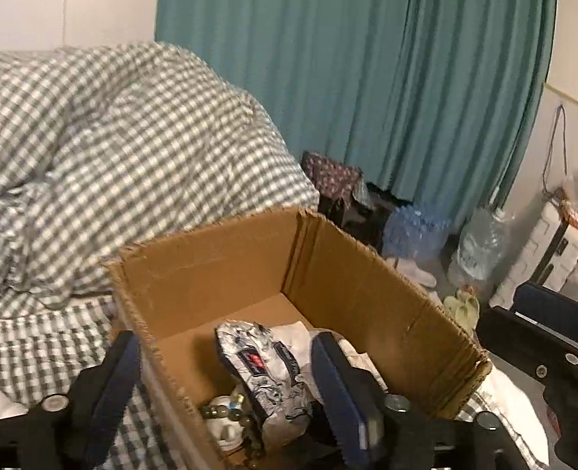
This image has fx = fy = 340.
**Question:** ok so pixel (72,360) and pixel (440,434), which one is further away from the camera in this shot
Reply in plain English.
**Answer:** For pixel (72,360) versus pixel (440,434), the deeper object is pixel (72,360).

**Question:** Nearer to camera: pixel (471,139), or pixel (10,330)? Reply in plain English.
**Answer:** Checking pixel (471,139) against pixel (10,330), the one with less depth is pixel (10,330).

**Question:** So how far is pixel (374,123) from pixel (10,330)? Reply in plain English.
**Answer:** The estimated distance from pixel (10,330) to pixel (374,123) is 2154 millimeters.

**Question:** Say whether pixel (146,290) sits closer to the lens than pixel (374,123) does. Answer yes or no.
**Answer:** yes

